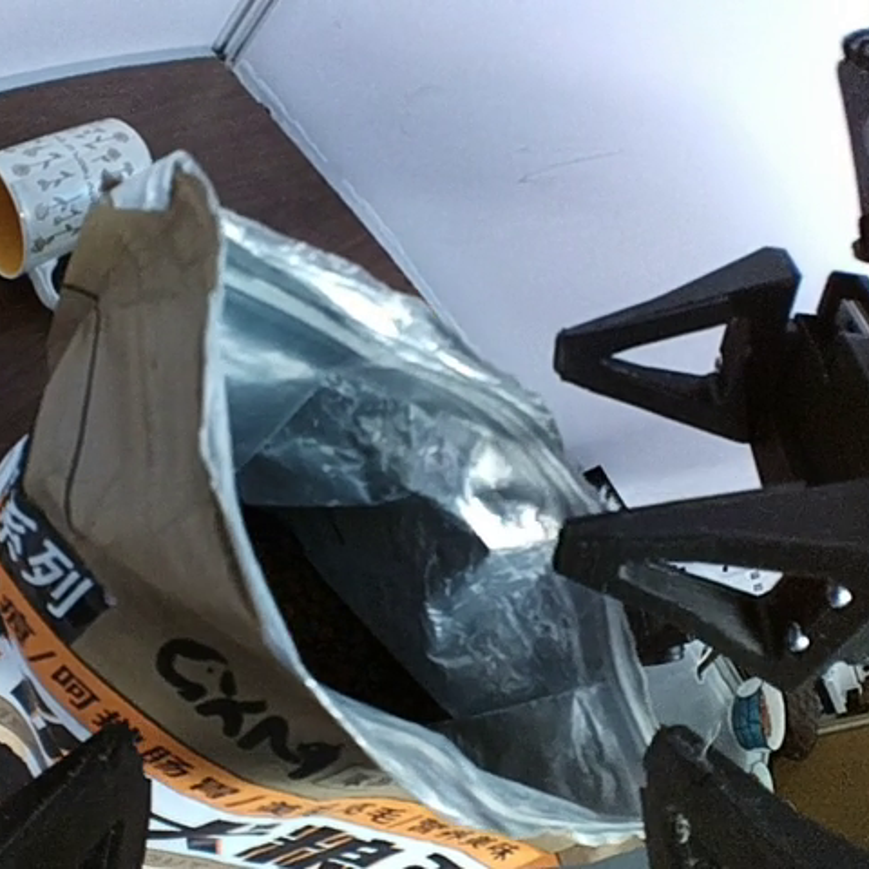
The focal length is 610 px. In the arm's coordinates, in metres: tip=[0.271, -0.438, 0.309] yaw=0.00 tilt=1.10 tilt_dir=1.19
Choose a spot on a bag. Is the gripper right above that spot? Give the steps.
Bag: at (239, 375)
Spot straight below the gripper: (316, 769)
Offset right in the image ≈ -0.031 m
Offset up in the image ≈ 0.081 m
Image right, in the arm's axes = (cos(yaw), sin(yaw)) = (cos(0.00), sin(0.00)) = (1.000, 0.000)
Image up, in the arm's axes = (-sin(yaw), cos(yaw)) = (0.000, 1.000)
Move = offset right * image right + offset up * image up = -0.031 * (1.000, 0.000) + 0.081 * (0.000, 1.000) = (-0.031, 0.081) m
Target = tip + move = (0.271, -0.438) + (-0.031, 0.081) = (0.240, -0.357) m
Length of the move = sqrt((-0.031)^2 + 0.081^2) = 0.087 m
Lined up (within 0.02 m)? 0.087 >= 0.02, so no
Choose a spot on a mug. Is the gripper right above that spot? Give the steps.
Mug: at (31, 190)
Spot straight below the gripper: (316, 769)
Offset right in the image ≈ -0.142 m
Offset up in the image ≈ 0.294 m
Image right, in the arm's axes = (cos(yaw), sin(yaw)) = (cos(0.00), sin(0.00)) = (1.000, 0.000)
Image up, in the arm's axes = (-sin(yaw), cos(yaw)) = (0.000, 1.000)
Move = offset right * image right + offset up * image up = -0.142 * (1.000, 0.000) + 0.294 * (0.000, 1.000) = (-0.142, 0.294) m
Target = tip + move = (0.271, -0.438) + (-0.142, 0.294) = (0.129, -0.144) m
Length of the move = sqrt((-0.142)^2 + 0.294^2) = 0.326 m
Lined up (within 0.02 m)? 0.326 >= 0.02, so no
